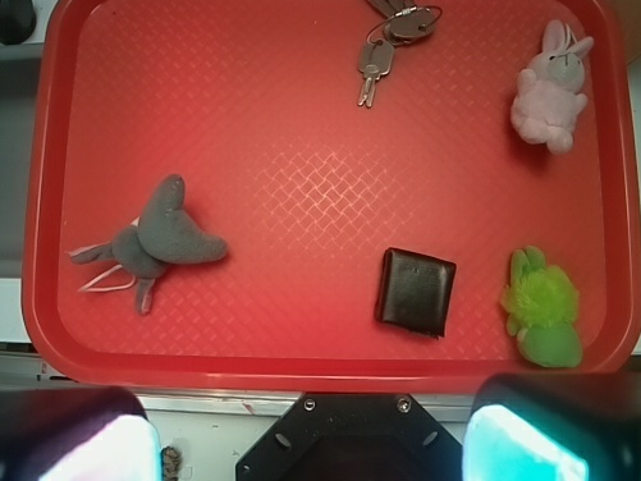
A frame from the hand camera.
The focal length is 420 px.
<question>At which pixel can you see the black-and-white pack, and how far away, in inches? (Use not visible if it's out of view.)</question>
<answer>not visible</answer>
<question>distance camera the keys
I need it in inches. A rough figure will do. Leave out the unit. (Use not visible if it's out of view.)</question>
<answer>12</answer>
